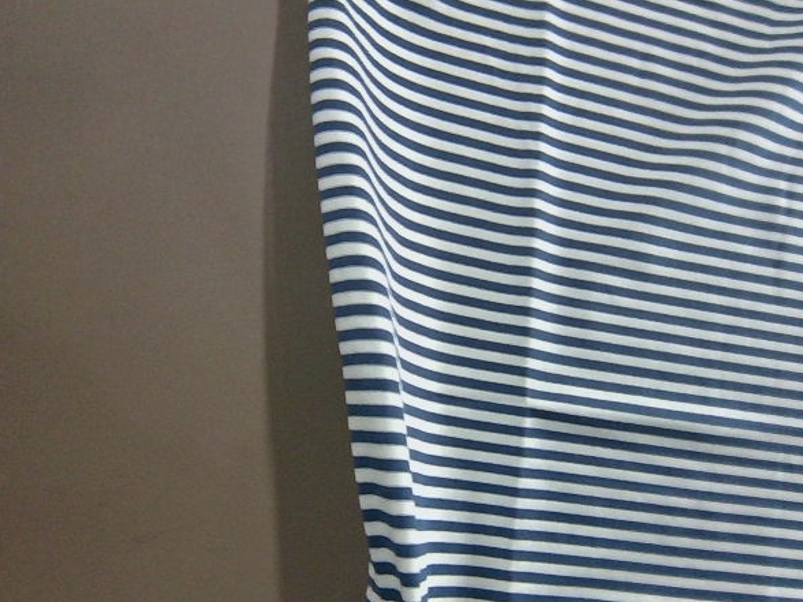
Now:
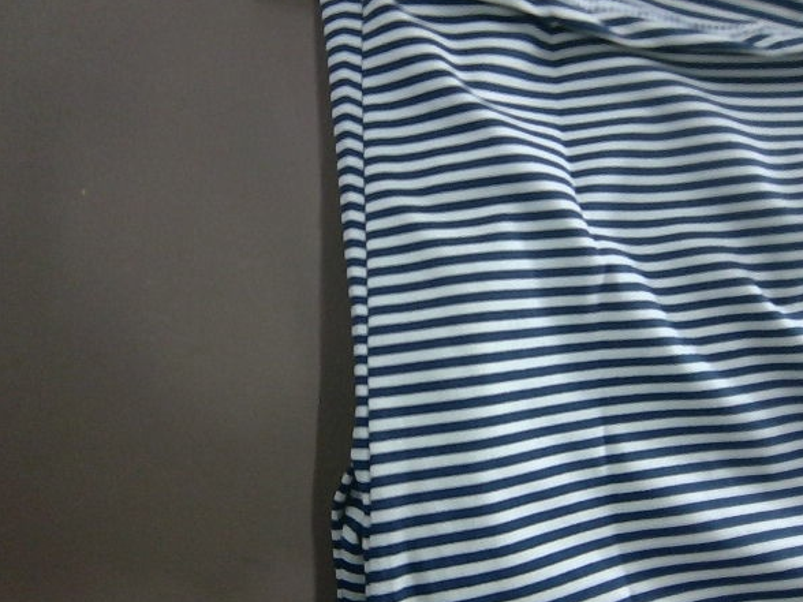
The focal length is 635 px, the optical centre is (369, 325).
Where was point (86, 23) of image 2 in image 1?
out of view
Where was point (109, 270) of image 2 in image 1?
out of view
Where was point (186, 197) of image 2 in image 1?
out of view
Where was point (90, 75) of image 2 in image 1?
out of view
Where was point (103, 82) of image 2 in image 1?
out of view
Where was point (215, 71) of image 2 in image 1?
out of view
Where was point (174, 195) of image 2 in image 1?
out of view
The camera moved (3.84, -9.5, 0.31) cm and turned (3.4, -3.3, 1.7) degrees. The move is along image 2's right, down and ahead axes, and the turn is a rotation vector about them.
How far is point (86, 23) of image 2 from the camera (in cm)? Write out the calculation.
Same point in image 1: out of view, so can't triangulate
Depth by eye ~ 21.3 cm
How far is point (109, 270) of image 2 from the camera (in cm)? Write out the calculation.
Same point in image 1: out of view, so can't triangulate
Depth by eye ~ 20.3 cm
